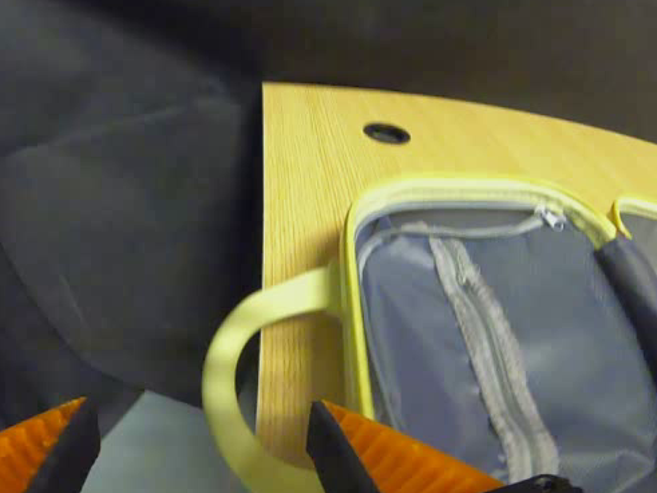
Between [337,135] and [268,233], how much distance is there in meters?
0.199

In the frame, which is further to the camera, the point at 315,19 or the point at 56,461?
the point at 315,19

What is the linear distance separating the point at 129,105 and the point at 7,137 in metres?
0.172

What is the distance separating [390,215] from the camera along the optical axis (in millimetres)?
293

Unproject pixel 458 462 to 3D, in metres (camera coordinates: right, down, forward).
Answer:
(0.044, 0.071, 0.110)

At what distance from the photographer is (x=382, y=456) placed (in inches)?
4.54

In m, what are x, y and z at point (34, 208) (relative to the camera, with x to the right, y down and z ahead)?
(-0.394, -0.060, 0.478)

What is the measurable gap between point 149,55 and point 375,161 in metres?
0.328

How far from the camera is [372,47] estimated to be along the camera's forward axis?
0.530 m

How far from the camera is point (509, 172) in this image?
0.479 metres

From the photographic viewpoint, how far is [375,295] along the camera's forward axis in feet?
0.820

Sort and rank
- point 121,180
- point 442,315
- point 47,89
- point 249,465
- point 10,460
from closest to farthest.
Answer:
point 10,460 < point 249,465 < point 442,315 < point 47,89 < point 121,180

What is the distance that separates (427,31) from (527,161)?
0.763 feet

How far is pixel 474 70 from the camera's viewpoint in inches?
22.33

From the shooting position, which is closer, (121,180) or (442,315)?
(442,315)

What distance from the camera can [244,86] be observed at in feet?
1.847

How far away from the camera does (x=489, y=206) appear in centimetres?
32.2

